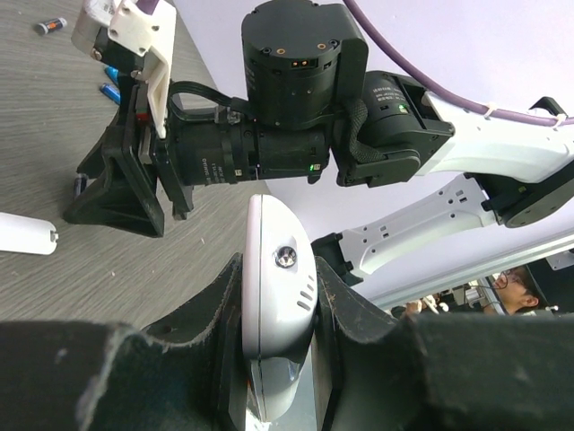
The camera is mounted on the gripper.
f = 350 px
### Camera-to-surface at (461, 214) range? Measure in centimetres.
In this image, the depth of the surface at (461, 214) is roughly 42.6 cm.

### Need depth of the surface at (452, 67) from the camera. Measure in centimetres.
Seen from the camera, the surface at (452, 67) lies at a depth of 69.0 cm.

### Say the depth of the surface at (286, 88). Measure in centimetres.
From the look of it, the surface at (286, 88) is 19.5 cm from the camera.

### Quick one: depth of the surface at (321, 307)? Measure in centimetres.
The range from the camera to the surface at (321, 307) is 8.9 cm.

### I'd like the distance from the camera to the surface at (296, 322). Measure in centimetres.
The estimated depth of the surface at (296, 322) from the camera is 8.9 cm.

### In terms of distance to the camera, which is greater: the surface at (557, 150) or the surface at (385, 301)?
Comparing the surface at (385, 301) and the surface at (557, 150), the more distant object is the surface at (385, 301).

